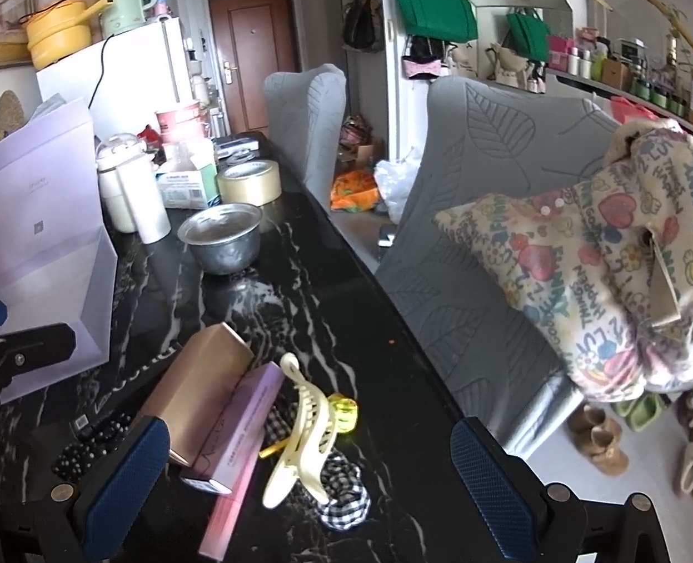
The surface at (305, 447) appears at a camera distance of 166 mm.
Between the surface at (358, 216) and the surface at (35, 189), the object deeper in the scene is the surface at (358, 216).
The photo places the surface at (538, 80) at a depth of 1787 mm.
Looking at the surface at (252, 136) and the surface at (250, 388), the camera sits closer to the surface at (250, 388).
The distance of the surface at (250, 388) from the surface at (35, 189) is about 508 mm.
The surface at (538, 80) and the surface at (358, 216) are 1643 mm apart.
